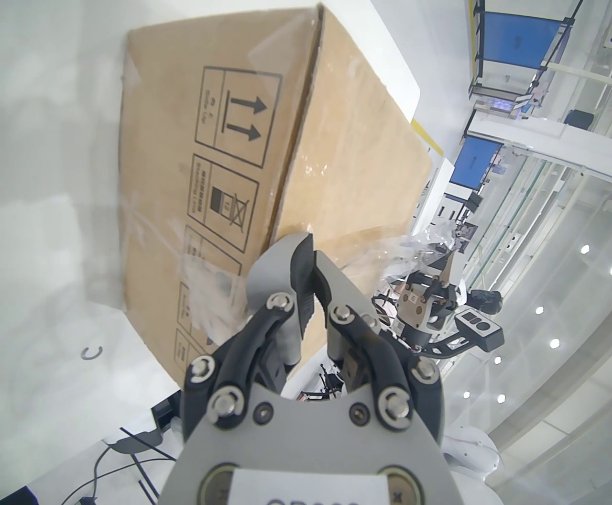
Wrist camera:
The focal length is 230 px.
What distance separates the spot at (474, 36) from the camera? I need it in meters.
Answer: Looks like 2.89 m.
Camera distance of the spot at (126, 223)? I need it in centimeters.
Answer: Maybe 18 cm.
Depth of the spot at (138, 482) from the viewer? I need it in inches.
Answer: Maybe 55 in.
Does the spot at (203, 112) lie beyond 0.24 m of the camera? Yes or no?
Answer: No.
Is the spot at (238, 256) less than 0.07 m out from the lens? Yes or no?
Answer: No.
